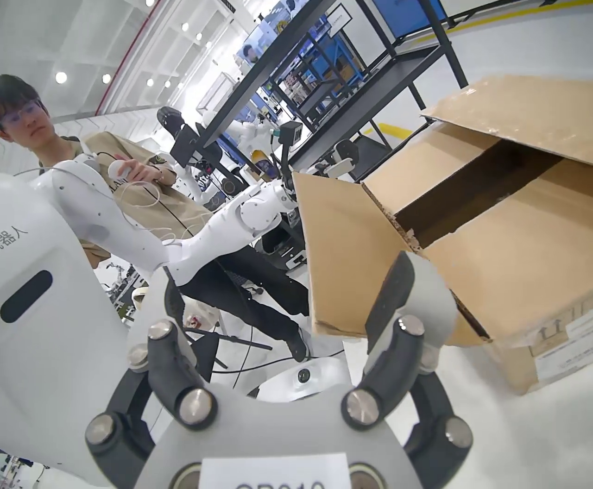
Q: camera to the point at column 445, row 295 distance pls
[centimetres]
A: 7.9 cm
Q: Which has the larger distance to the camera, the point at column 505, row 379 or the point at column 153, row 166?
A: the point at column 153, row 166
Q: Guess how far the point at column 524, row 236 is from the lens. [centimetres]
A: 17.0 cm
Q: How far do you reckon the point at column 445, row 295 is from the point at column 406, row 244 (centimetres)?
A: 17.9 cm
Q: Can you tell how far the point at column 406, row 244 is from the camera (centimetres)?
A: 24.3 cm
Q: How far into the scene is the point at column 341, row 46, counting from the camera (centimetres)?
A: 280.3 cm
